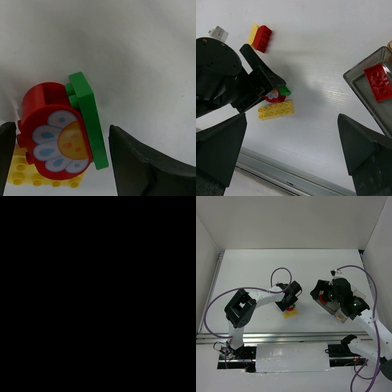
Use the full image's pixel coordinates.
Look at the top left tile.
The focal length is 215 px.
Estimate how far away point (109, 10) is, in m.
0.131
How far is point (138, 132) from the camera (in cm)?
18.7
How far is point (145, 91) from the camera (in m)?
0.167
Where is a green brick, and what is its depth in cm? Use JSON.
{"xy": [86, 116], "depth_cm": 12.6}
